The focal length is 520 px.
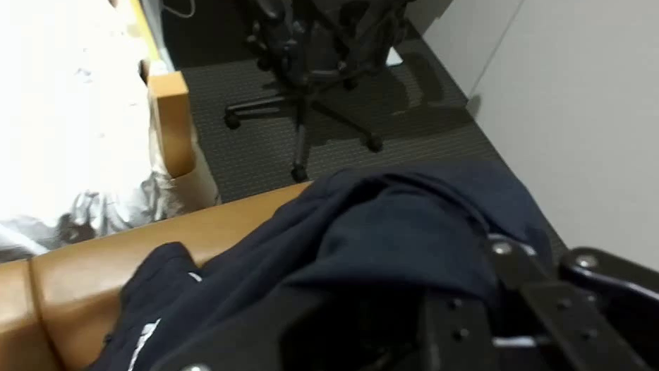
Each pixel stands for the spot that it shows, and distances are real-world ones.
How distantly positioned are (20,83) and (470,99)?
79.26 inches

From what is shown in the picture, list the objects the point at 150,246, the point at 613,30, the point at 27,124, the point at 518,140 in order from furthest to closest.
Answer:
the point at 518,140, the point at 613,30, the point at 27,124, the point at 150,246

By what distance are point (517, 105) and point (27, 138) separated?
193.2cm

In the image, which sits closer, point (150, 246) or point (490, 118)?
point (150, 246)

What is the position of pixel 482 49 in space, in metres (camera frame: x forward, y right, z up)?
(2.532, 0.764, 0.679)

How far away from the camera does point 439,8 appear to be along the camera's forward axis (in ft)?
9.199

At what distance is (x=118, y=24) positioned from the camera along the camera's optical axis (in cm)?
156.3

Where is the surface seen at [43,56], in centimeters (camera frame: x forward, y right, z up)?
(147.1, -79.3, 35.8)

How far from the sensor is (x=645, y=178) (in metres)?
1.778

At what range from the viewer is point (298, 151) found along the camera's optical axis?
2.453m

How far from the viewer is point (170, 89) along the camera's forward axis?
42.48 inches

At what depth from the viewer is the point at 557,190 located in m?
2.179

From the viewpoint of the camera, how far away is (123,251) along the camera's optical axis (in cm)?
104.7

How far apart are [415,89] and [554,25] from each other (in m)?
0.858

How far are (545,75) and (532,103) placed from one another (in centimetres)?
14.1

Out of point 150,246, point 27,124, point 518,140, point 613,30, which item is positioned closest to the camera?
point 150,246

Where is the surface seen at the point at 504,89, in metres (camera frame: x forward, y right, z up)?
(2.428, 0.834, 0.456)

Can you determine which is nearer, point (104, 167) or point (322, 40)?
point (104, 167)

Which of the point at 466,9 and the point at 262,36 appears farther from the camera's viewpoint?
the point at 466,9

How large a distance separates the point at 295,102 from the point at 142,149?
1.425 m

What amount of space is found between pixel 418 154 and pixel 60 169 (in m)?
1.637

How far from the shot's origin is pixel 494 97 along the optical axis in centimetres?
249.0

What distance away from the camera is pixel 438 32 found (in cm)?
286.0
